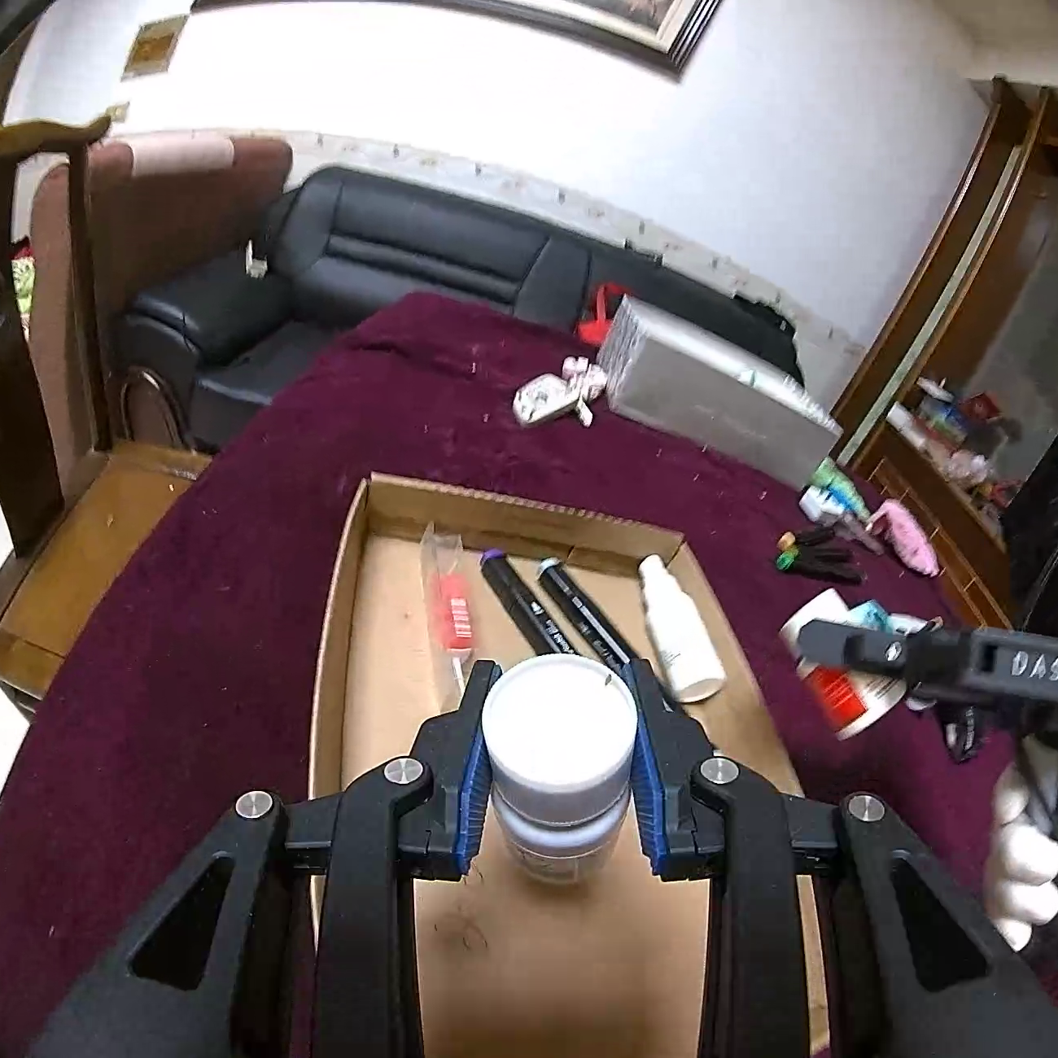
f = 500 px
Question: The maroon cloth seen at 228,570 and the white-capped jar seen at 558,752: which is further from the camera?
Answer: The maroon cloth

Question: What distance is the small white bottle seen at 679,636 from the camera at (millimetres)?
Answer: 261 millimetres

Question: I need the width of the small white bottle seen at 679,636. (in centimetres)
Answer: 3.1 centimetres

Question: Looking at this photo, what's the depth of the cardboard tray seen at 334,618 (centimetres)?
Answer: 17.6 centimetres

